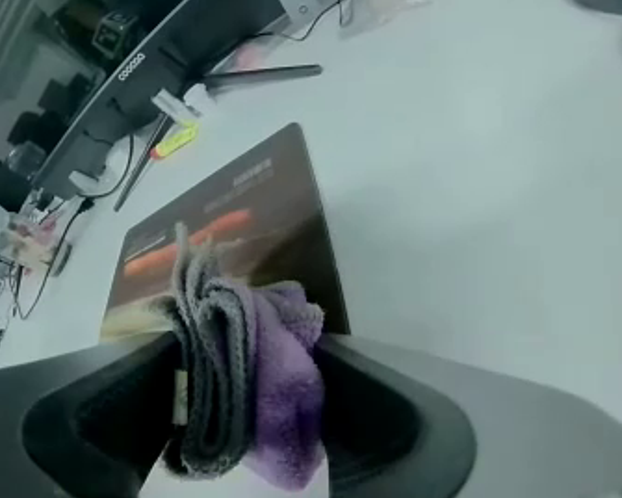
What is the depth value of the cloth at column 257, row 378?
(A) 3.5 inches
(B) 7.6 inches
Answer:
A
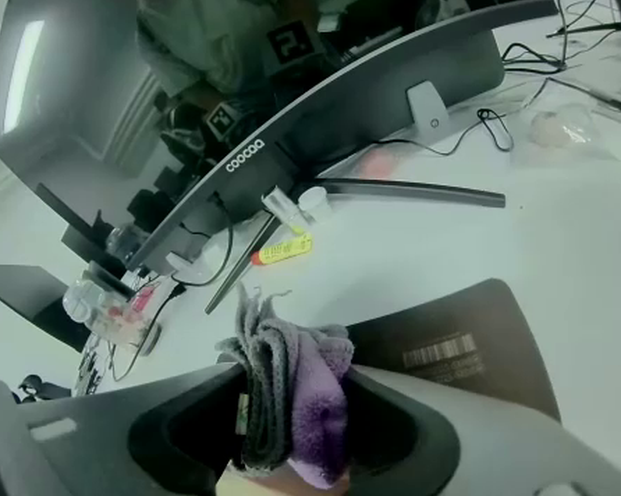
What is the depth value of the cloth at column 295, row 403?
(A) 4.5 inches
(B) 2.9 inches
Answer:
B
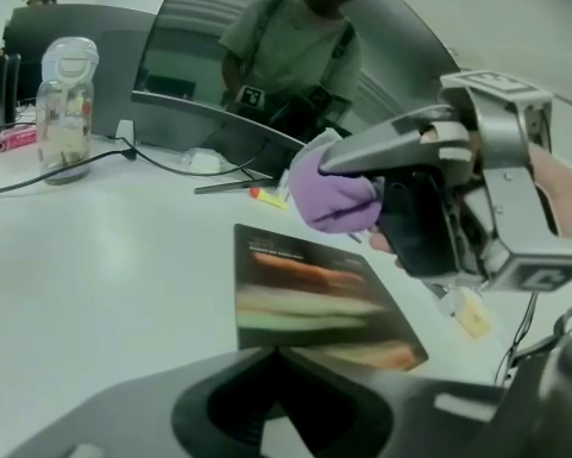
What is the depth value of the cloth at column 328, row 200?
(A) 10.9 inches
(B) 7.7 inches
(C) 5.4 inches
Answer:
C
